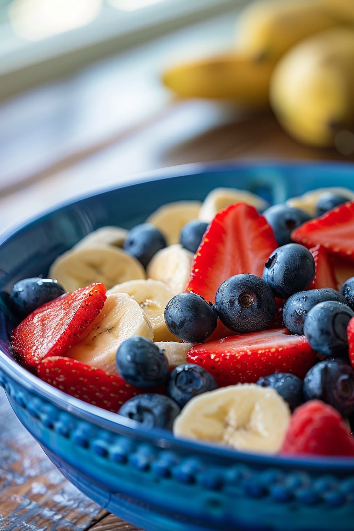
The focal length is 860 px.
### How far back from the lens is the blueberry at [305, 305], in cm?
Roughly 25.1 centimeters from the viewpoint.

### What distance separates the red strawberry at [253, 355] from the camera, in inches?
That's 9.5 inches.

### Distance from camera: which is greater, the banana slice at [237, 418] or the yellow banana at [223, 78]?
The yellow banana is the more distant one.

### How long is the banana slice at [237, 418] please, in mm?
28 millimeters, roughly.

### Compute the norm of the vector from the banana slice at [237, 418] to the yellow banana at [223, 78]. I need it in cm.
Just about 36.7 centimeters.

